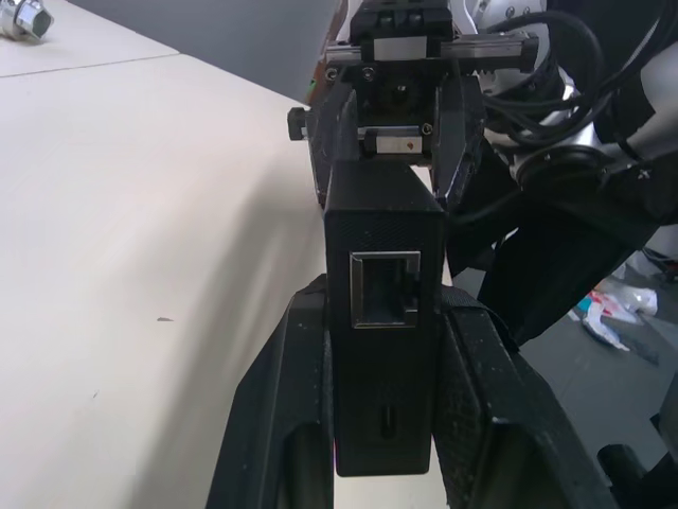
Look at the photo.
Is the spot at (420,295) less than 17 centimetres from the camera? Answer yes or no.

yes

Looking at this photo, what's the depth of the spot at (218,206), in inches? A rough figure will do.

11 inches

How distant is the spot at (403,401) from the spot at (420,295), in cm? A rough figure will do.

2 centimetres

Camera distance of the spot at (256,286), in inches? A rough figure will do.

9 inches

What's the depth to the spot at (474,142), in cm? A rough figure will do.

13 centimetres

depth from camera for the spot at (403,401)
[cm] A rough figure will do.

8 centimetres

